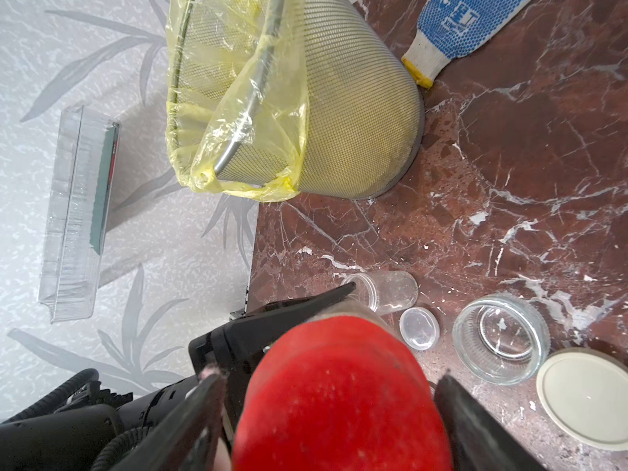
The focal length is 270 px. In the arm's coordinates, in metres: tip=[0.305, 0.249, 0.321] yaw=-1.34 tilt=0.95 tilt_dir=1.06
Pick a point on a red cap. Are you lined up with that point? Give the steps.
Red cap: at (342, 398)
Going straight down, the gripper lands at: (328, 386)
Gap right in the picture: about 0.024 m
Gap up in the picture: about 0.009 m, after correcting for the viewing angle (in raw pixels, the point is below the landing spot)
Picture right, in the arm's axes = (cos(yaw), sin(yaw)) = (cos(-1.34), sin(-1.34)) = (0.229, -0.973)
Picture up, in the arm's axes = (-sin(yaw), cos(yaw)) = (0.973, 0.229)
Move = gap right * picture right + gap up * picture up = 0.024 * (0.229, -0.973) + 0.009 * (0.973, 0.229) = (0.014, -0.021) m
New position = tip + move = (0.305, 0.249) + (0.014, -0.021) = (0.319, 0.228) m
Distance to move = sqrt(0.014^2 + (-0.021)^2) = 0.025 m
Lined up (within 0.02 m)? 0.025 >= 0.02, so no
